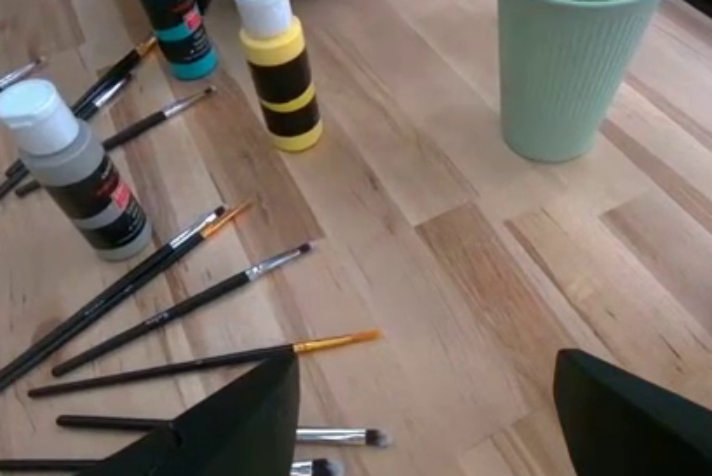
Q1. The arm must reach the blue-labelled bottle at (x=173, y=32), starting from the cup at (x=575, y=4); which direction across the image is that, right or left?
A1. left

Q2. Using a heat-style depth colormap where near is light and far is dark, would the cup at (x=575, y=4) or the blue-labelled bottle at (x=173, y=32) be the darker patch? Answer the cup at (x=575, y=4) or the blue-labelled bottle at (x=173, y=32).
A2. the blue-labelled bottle

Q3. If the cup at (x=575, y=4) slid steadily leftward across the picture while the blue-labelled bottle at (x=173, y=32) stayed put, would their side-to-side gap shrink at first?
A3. yes

